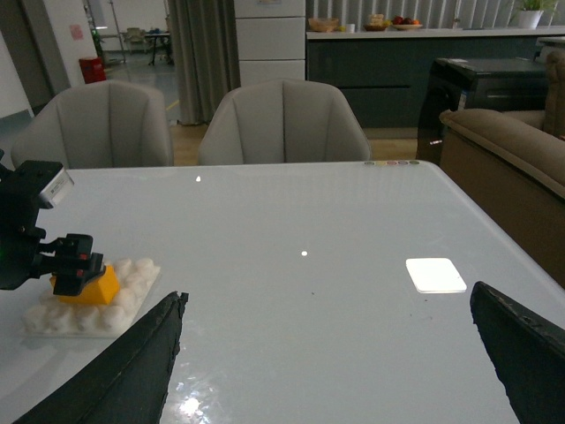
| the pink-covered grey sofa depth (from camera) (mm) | no pink-covered grey sofa visible |
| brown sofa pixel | x=513, y=150 |
